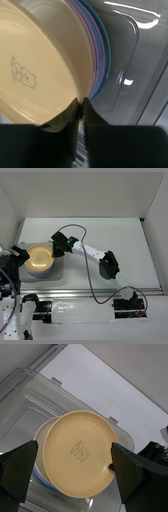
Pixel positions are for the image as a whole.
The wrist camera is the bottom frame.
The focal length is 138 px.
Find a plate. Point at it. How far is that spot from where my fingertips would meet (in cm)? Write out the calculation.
Where the fingertips would meet: at (73, 444), depth ≈ 14.9 cm
Plate: at (82, 431), depth ≈ 34.0 cm
Ahead = object depth - fingertip depth = 34.0 - 14.9 = 19.1 cm
Right of the fingertips ≈ 1.5 cm
Down from the fingertips ≈ -1.1 cm
Total distance = sqrt(ahead^2 + right^2 + down^2) = sqrt(19.1^2 + 1.5^2 + (-1.1)^2) = 19.2 cm
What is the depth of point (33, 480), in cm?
37.0
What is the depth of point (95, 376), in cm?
61.1
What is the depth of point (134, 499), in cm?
8.6
